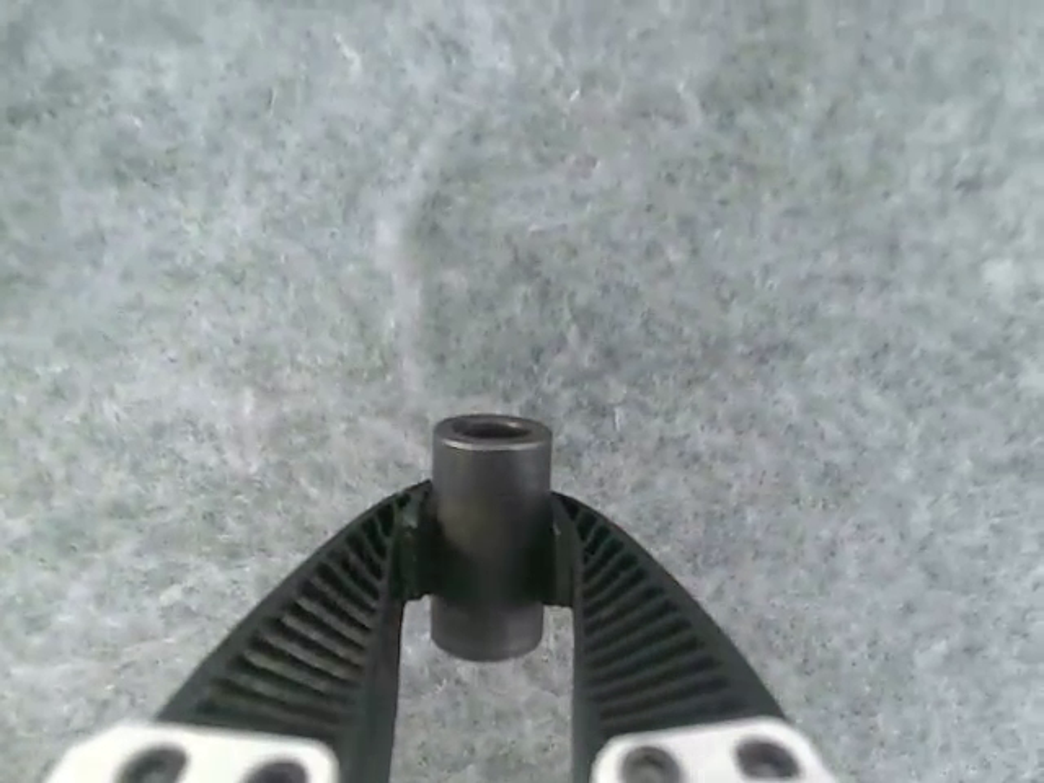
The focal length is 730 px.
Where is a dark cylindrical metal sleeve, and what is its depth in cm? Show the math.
Pixel: (491, 460)
Opposite edges: (490, 660), (492, 415)
Apparent size = √((492 - 490)² + (660 - 415)²) = 245 px
Real size ≈ 4.1 cm
Distance from the camera = focal length · real size / apparent size = 730 · 4.1 / 245 = 12.2 cm
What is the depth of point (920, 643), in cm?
16.5
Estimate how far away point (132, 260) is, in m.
0.156
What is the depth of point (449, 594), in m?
0.121
